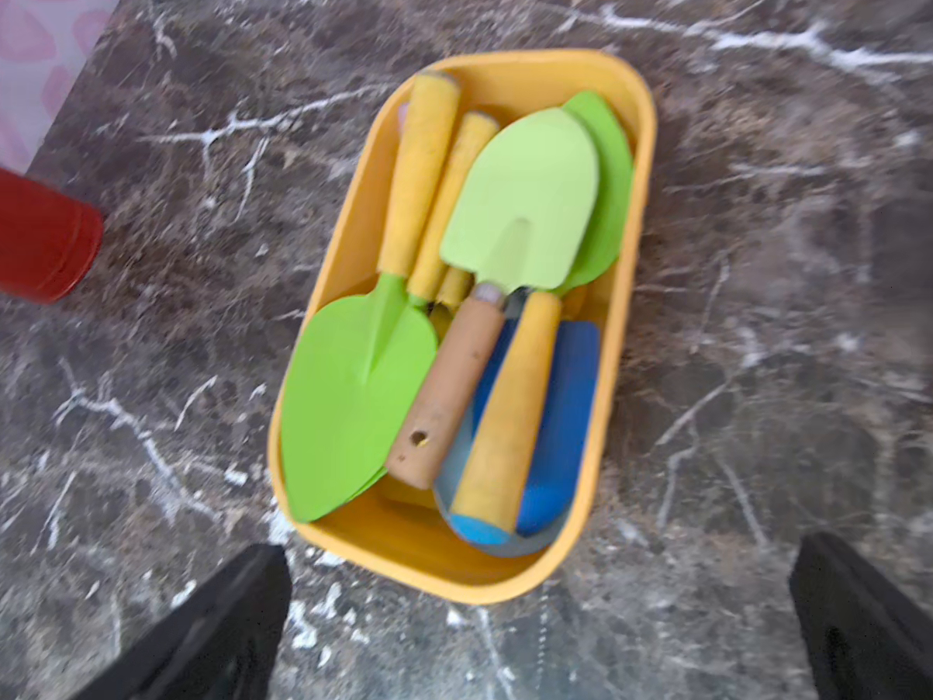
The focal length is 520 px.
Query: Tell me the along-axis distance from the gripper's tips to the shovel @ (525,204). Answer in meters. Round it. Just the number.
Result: 0.20
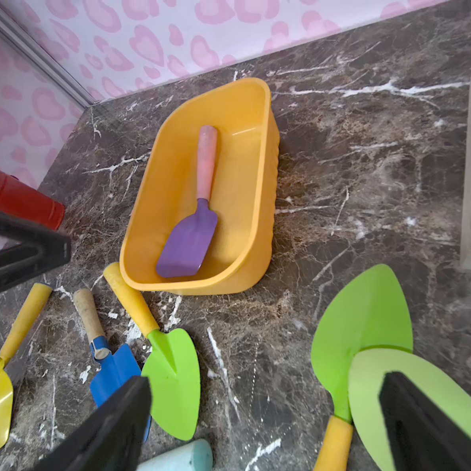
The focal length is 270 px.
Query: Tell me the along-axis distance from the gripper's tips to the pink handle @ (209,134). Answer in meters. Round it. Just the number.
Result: 0.32
